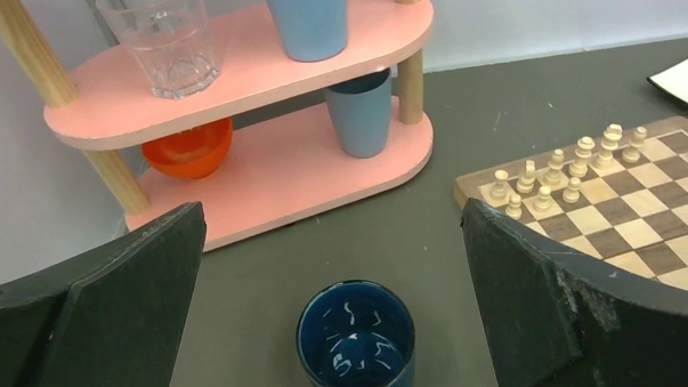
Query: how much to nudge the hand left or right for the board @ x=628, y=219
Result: 290 mm to the right.
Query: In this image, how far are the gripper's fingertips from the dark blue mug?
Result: Around 271 mm.
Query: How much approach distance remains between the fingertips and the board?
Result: Around 151 mm.
